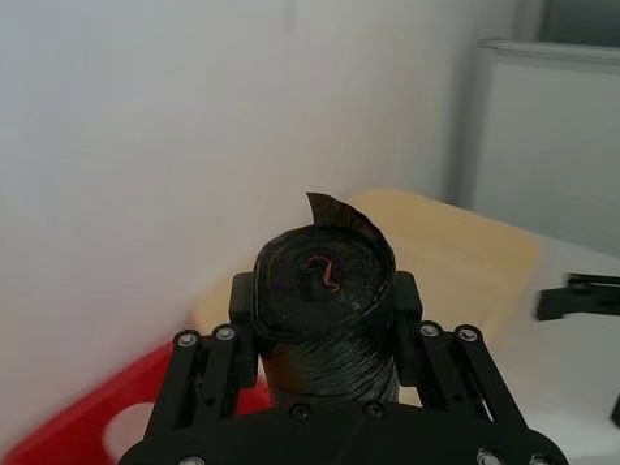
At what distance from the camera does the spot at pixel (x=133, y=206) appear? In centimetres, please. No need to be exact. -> about 43cm
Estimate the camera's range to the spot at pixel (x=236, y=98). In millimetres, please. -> about 495mm
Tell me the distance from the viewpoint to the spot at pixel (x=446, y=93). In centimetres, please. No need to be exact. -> about 89cm
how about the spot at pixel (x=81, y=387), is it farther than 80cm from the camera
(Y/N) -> N
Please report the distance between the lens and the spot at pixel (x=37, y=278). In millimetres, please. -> about 375mm
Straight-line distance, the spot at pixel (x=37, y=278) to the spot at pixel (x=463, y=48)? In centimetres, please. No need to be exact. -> about 78cm
